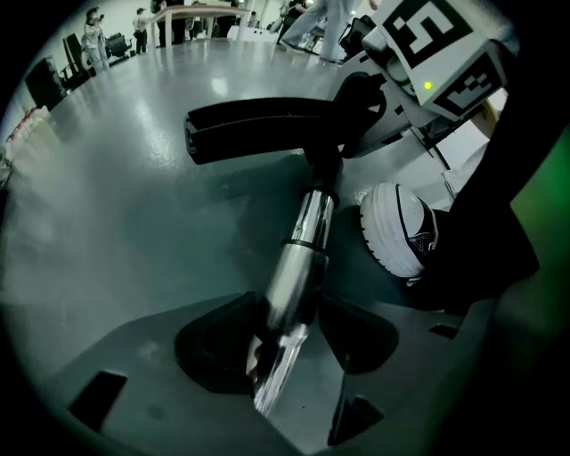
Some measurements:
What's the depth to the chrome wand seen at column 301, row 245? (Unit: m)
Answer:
0.124
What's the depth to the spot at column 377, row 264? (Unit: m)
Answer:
0.187
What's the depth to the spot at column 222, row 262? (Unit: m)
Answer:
0.126
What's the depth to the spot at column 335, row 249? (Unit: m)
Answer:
0.174
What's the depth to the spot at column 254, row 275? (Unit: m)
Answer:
0.130
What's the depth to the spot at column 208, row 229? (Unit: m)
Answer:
0.131
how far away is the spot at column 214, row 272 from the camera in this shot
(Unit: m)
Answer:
0.121
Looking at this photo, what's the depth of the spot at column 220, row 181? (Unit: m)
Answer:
0.152
